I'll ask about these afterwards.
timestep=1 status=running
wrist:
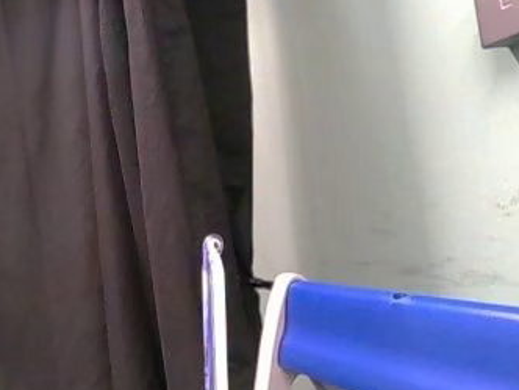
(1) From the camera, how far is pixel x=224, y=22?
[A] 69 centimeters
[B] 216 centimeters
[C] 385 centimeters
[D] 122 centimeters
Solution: [D] 122 centimeters
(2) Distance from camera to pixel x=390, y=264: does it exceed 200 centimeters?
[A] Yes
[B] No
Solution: [B] No
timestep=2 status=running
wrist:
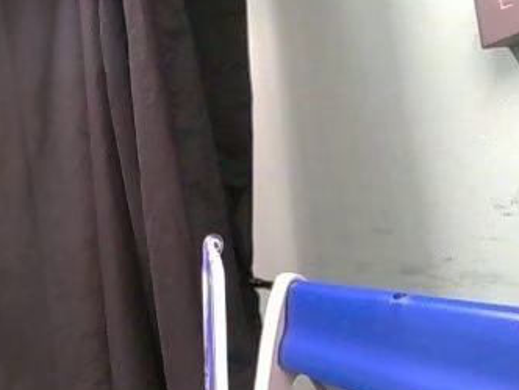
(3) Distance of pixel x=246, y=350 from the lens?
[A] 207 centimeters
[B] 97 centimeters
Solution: [B] 97 centimeters
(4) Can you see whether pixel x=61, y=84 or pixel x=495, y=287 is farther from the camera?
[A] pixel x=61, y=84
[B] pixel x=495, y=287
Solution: [A] pixel x=61, y=84
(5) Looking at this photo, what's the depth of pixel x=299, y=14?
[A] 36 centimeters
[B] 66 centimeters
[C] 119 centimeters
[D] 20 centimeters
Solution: [C] 119 centimeters
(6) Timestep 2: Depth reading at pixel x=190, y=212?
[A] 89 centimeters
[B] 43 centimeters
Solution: [A] 89 centimeters
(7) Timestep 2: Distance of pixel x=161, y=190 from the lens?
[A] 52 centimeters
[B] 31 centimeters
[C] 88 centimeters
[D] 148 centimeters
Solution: [C] 88 centimeters
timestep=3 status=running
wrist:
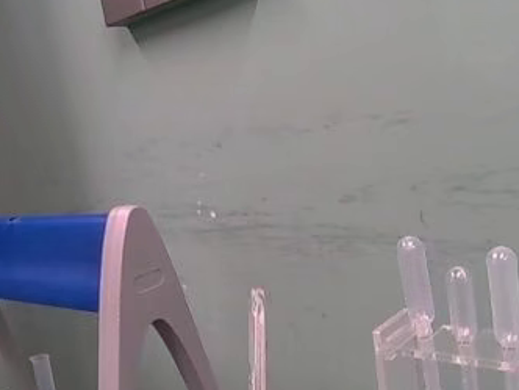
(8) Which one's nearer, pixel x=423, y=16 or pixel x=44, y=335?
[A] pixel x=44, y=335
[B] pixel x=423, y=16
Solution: [B] pixel x=423, y=16
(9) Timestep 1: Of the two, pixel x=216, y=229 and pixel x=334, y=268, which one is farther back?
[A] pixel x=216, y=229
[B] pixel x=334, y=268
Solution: [B] pixel x=334, y=268
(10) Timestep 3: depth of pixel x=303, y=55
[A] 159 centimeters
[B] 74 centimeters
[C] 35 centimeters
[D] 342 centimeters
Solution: [B] 74 centimeters
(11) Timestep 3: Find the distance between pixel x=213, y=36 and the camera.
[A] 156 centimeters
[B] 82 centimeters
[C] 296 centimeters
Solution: [B] 82 centimeters
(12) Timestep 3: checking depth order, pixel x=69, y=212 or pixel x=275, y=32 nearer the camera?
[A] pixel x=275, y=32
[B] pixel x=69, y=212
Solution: [A] pixel x=275, y=32
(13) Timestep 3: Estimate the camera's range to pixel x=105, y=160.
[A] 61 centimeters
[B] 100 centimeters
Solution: [B] 100 centimeters
